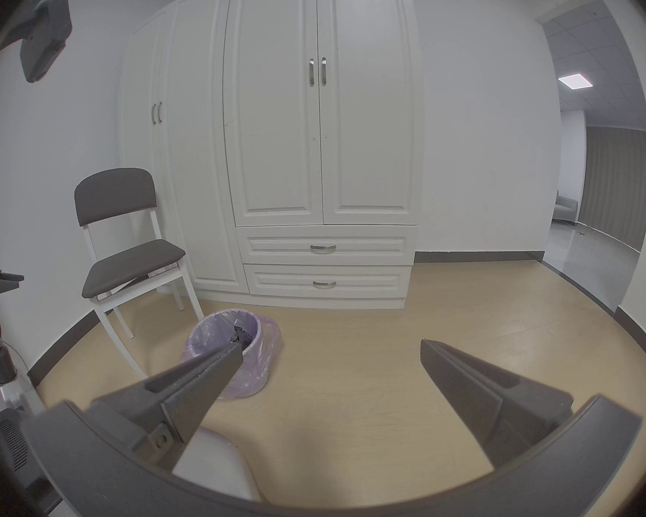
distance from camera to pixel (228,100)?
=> Its depth is about 59.4 cm.
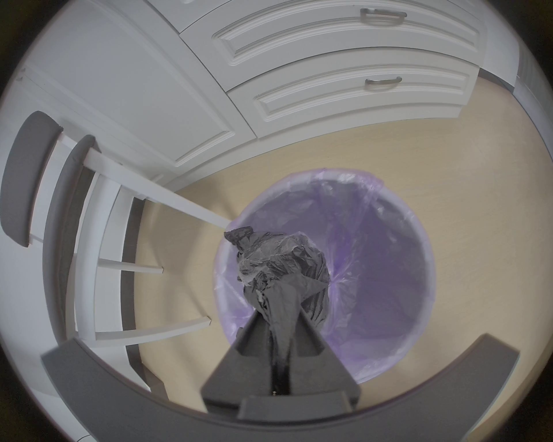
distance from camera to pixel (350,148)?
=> Its depth is about 40.9 cm.
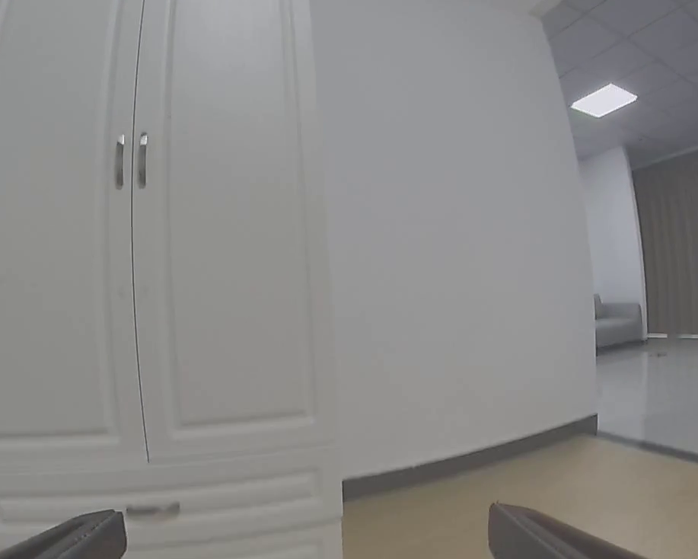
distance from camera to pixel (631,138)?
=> Its depth is about 493.8 cm.
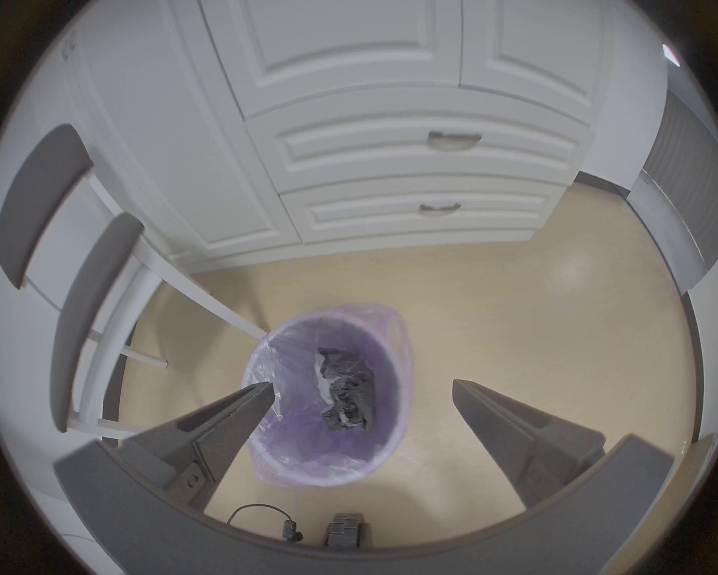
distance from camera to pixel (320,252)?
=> Its depth is about 63.5 cm.
